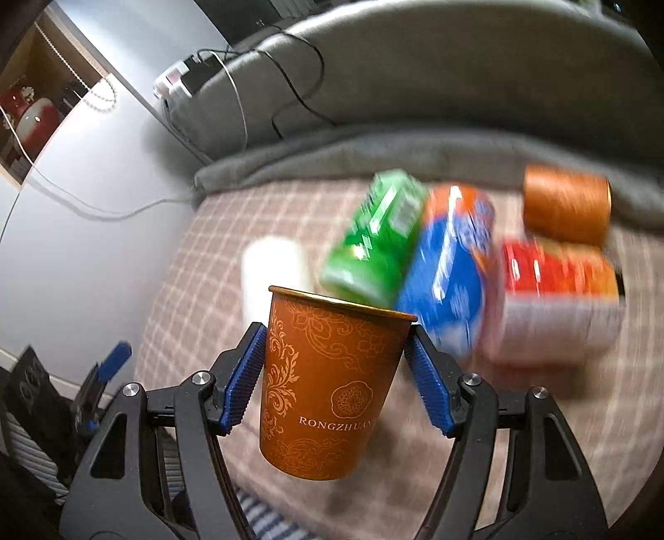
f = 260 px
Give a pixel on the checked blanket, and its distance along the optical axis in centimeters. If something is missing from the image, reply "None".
(x=183, y=291), 38.5 centimetres
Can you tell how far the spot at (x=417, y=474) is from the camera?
14.4 centimetres.
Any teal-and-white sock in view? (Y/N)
N.
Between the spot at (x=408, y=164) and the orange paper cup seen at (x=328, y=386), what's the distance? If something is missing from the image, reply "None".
25.0 centimetres.
